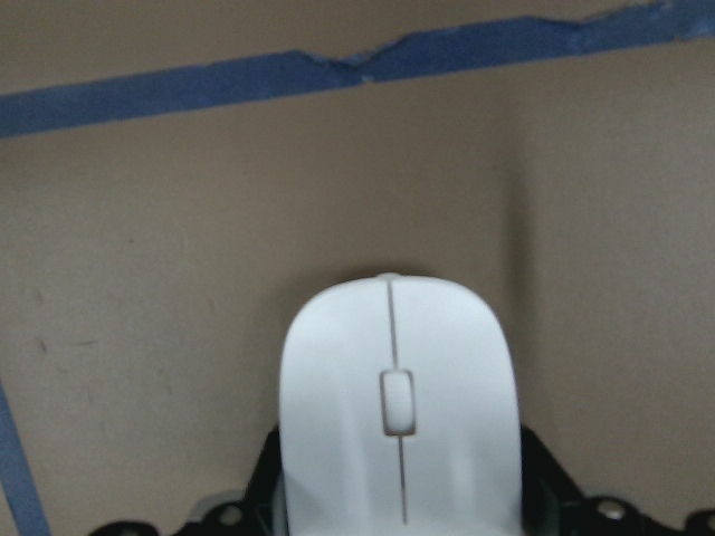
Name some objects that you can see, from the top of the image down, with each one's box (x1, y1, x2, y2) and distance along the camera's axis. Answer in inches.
- blue tape: [0, 0, 715, 137]; 4.7 in
- blue tape: [0, 383, 50, 536]; 6.1 in

